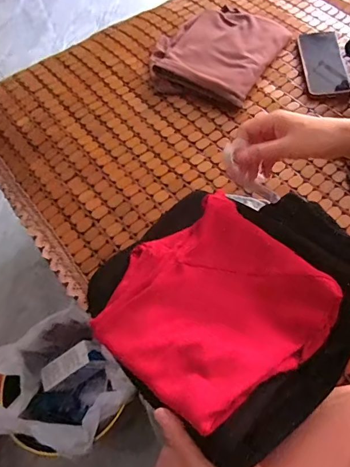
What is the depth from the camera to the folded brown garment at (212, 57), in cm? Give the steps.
Edges: (151, 52), (281, 52)
Actual span parallel to the image plane ≈ 24.3 cm
Span in the image = 281 - 151 = 130 px
Focal length ≈ 390 px
Distance from the camera = focal length * actual span / span in the image = 390 * 24.3 / 130 = 72.9 cm
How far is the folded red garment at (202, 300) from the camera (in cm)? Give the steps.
Edges: (139, 244), (292, 369)
Actual span parallel to the image plane ≈ 20.1 cm
Span in the image = sqrt((292 - 139)^2 + (369 - 244)^2) = 198 px
Distance from the camera = focal length * actual span / span in the image = 390 * 20.1 / 198 = 39.6 cm
